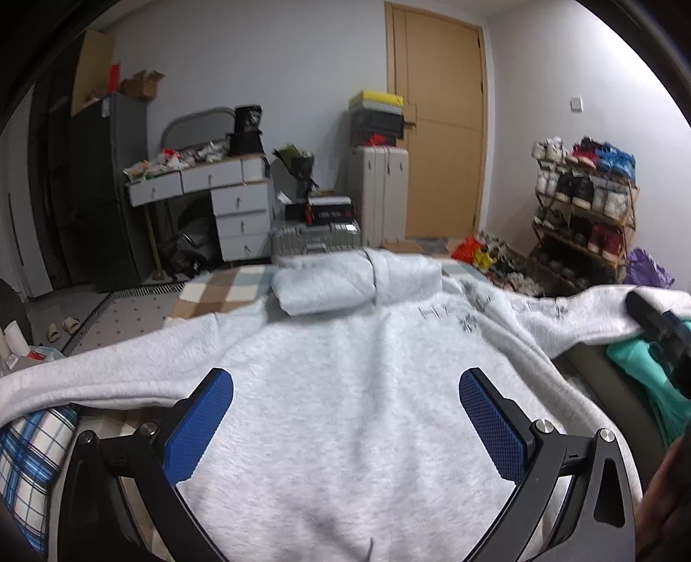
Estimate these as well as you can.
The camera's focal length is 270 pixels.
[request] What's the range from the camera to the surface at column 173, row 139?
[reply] 1436 millimetres
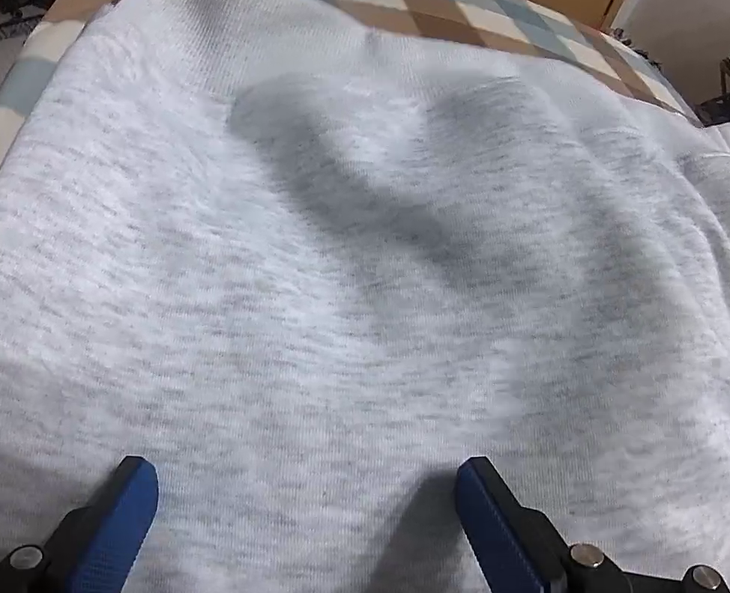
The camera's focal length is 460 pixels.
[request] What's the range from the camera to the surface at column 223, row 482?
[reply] 104 millimetres
